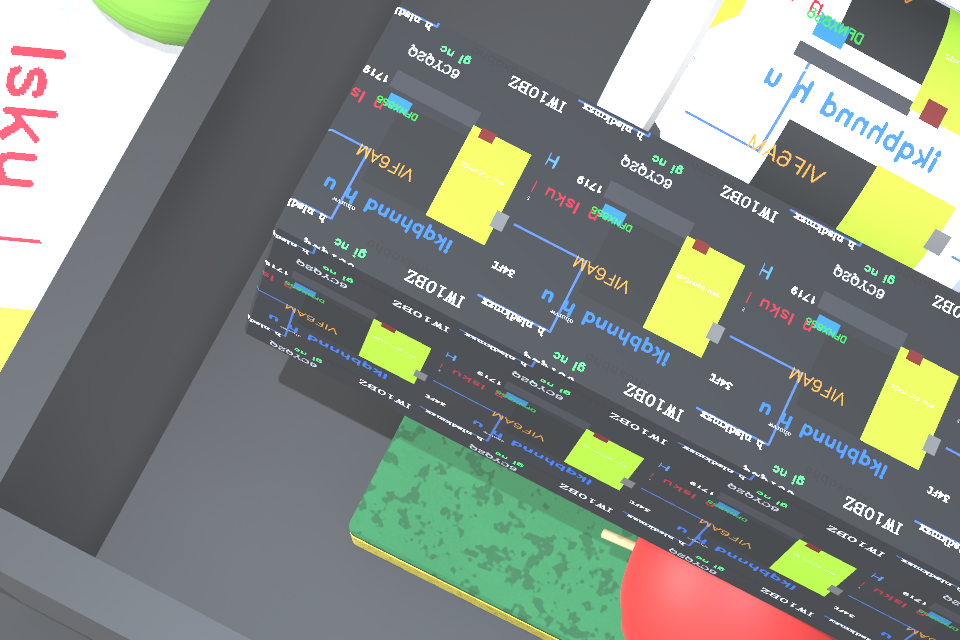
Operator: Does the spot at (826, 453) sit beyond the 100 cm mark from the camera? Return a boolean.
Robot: False
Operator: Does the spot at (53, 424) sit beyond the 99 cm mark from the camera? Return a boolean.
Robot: False
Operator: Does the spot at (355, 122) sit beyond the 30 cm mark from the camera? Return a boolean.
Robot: True
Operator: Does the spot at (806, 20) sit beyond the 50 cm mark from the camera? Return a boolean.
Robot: True
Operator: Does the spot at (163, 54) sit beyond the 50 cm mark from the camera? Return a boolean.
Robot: True
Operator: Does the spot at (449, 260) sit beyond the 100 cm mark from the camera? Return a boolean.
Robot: False
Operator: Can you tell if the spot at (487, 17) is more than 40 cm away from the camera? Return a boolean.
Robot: True
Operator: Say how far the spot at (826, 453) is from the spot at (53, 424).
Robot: 18.8 cm
